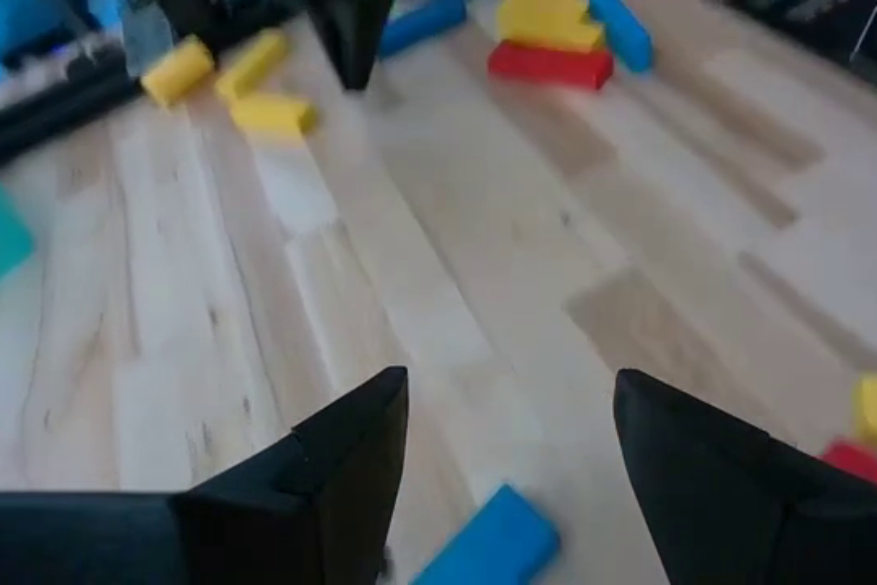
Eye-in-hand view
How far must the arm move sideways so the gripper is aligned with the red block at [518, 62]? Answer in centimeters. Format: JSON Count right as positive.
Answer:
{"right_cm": 2.9}
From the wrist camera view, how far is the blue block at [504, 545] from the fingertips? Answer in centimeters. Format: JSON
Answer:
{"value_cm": 12.0}
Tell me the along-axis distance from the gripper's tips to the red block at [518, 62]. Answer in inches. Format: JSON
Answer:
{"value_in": 13.0}
